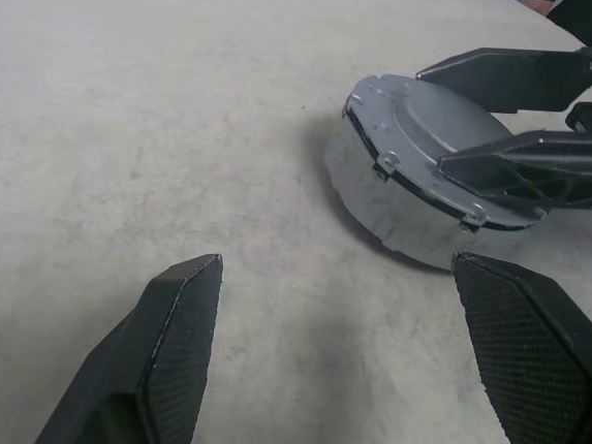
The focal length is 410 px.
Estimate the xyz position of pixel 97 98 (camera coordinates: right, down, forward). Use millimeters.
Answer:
(-79, -49, 161)

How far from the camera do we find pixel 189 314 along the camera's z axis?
0.269ft

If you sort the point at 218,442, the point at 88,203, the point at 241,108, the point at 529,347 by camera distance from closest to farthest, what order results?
1. the point at 529,347
2. the point at 218,442
3. the point at 88,203
4. the point at 241,108

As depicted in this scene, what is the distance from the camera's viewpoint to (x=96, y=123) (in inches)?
5.97

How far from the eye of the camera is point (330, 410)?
11.0 cm

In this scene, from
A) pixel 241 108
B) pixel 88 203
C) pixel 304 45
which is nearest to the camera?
pixel 88 203

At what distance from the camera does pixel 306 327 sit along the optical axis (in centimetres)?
12.4

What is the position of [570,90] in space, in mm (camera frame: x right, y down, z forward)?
(117, -56, 173)

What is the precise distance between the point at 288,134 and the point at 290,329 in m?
0.096

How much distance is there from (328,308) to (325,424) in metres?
0.036

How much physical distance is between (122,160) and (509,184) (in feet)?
0.431

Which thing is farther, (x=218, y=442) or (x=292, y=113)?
(x=292, y=113)

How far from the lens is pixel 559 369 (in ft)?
0.203

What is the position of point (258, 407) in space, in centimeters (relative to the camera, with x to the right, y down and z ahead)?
(-1.0, 4.8, 10.4)

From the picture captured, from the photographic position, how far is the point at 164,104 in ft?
0.560

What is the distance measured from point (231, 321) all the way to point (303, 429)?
3.5cm

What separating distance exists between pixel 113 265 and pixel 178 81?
0.103 m

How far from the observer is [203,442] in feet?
0.309

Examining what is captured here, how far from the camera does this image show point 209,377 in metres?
0.105

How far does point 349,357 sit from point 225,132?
0.340 ft

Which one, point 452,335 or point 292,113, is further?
point 292,113

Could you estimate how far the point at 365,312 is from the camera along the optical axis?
0.444 feet

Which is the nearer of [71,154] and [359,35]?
[71,154]
